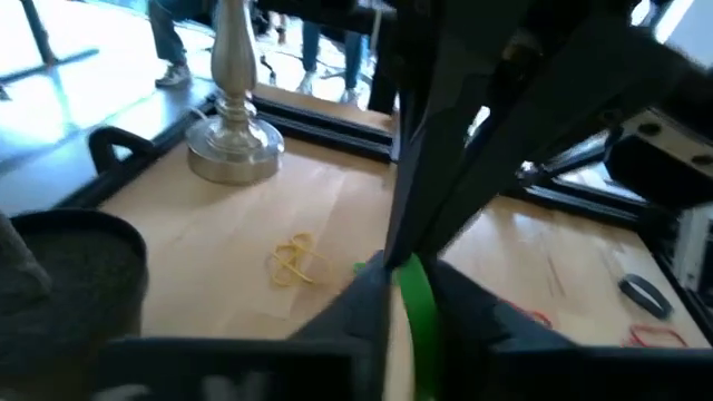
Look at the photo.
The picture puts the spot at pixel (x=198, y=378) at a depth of 3.6 cm.
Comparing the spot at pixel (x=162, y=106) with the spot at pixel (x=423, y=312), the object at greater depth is the spot at pixel (x=162, y=106).
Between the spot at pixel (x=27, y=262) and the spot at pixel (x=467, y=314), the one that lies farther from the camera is the spot at pixel (x=27, y=262).
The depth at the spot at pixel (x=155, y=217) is 40.0 cm.
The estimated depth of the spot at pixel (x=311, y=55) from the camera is 254.3 cm.
